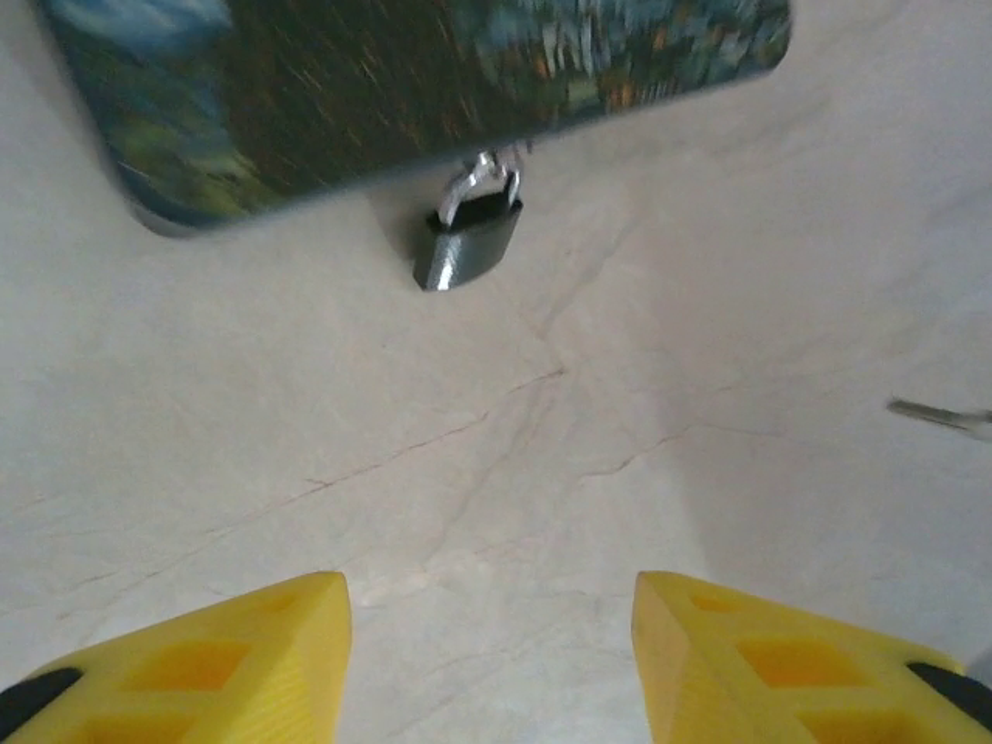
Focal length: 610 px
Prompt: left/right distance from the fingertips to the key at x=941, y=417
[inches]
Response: right by 11.6 in

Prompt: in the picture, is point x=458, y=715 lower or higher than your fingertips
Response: lower

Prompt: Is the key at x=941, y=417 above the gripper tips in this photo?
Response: yes

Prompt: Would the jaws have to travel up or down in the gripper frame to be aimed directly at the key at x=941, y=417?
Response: down

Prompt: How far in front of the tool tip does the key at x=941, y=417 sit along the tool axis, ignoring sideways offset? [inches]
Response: 10.6 in

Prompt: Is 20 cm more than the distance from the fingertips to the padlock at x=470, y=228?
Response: yes

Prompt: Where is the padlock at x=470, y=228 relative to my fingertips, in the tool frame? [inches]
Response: left by 0.2 in; up by 1.3 in; forward by 4.2 in

